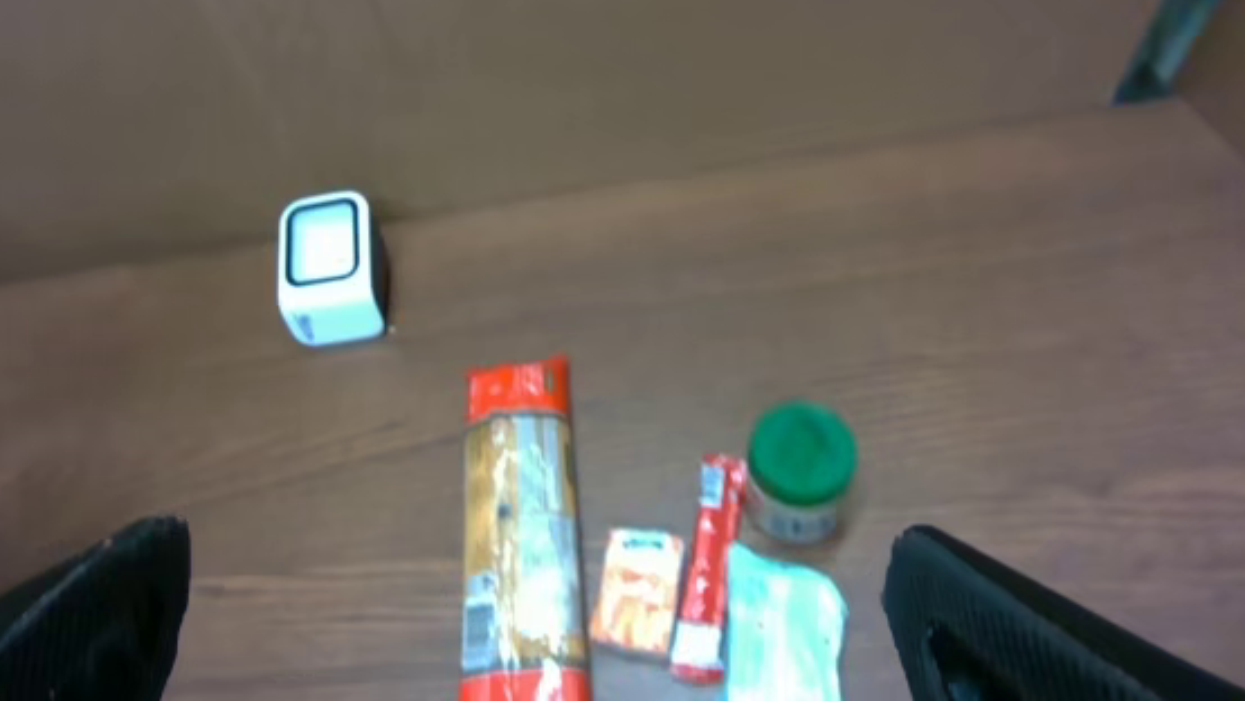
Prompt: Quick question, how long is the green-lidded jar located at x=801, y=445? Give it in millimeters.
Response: 94mm or so.

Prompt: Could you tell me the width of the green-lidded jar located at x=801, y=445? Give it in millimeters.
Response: Around 63mm across.

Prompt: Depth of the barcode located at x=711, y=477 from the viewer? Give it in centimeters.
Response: It's roughly 53.8cm from the lens.

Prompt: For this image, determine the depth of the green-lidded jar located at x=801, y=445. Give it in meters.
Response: About 0.462m.

